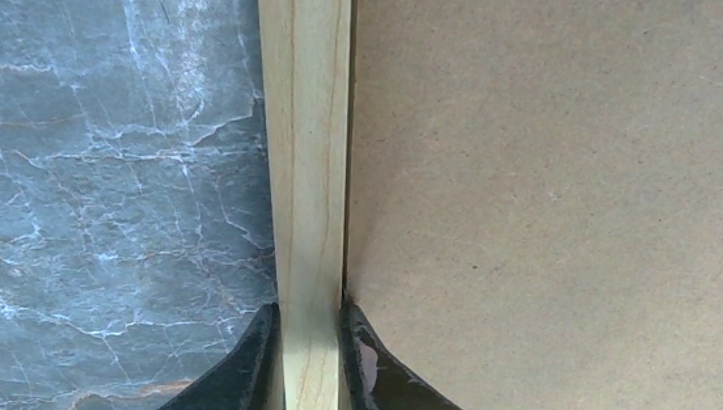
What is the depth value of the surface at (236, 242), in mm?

142 mm.

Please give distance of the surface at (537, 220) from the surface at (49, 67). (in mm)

114 mm.

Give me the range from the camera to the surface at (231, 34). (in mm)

111 mm.

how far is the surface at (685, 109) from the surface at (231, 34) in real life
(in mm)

95 mm.

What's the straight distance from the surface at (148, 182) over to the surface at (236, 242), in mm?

26 mm.

